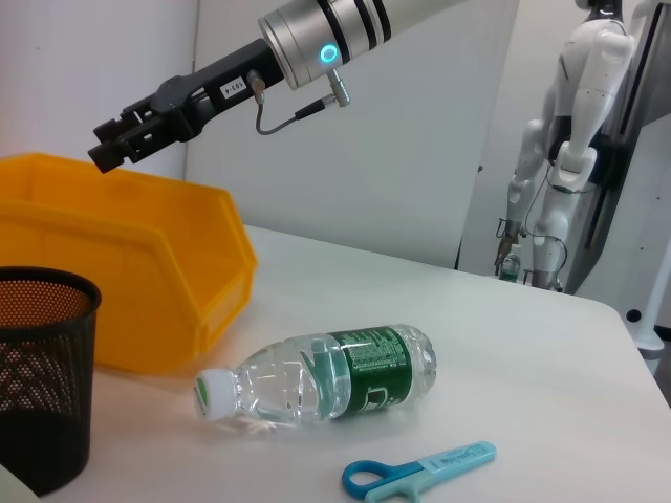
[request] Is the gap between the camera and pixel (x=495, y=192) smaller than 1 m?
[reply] No.
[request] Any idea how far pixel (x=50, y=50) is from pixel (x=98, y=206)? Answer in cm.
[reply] 14.8 cm.
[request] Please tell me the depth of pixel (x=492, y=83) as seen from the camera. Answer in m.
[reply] 0.793 m.
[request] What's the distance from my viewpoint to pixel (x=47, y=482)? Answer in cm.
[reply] 34.7 cm.
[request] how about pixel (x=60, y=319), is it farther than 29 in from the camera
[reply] No.
